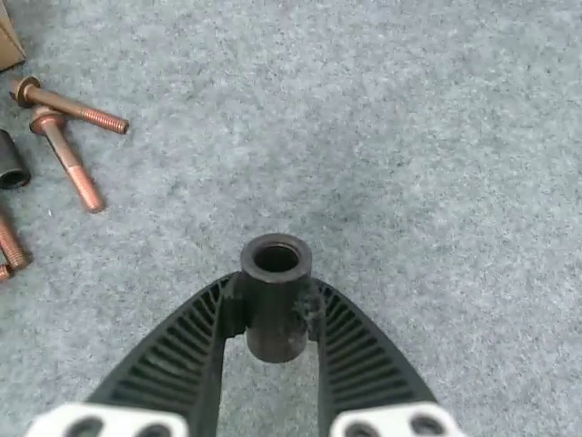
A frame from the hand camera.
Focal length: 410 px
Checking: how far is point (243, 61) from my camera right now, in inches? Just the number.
11.7
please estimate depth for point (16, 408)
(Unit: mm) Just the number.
208
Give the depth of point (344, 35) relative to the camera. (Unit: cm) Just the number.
31.4
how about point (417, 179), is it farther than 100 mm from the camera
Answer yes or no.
Yes.
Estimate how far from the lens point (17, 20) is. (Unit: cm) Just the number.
29.7
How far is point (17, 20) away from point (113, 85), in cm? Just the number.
9.6
